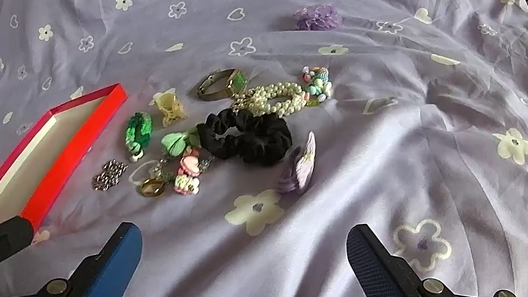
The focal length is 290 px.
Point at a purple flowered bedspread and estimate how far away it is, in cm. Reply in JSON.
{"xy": [465, 138], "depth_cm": 19.9}
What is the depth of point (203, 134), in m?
0.27
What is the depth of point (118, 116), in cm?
41.1
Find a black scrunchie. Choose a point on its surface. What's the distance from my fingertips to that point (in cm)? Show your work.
Where the fingertips would meet: at (244, 227), depth ≈ 12.9 cm
Black scrunchie: at (264, 142), depth ≈ 25.2 cm
Ahead = object depth - fingertip depth = 25.2 - 12.9 = 12.3 cm
Right of the fingertips ≈ 1.8 cm
Down from the fingertips ≈ -4.0 cm
Distance = sqrt(ahead^2 + right^2 + down^2) = sqrt(12.3^2 + 1.8^2 + (-4.0)^2) = 13.1 cm
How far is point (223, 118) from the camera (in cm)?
28.2
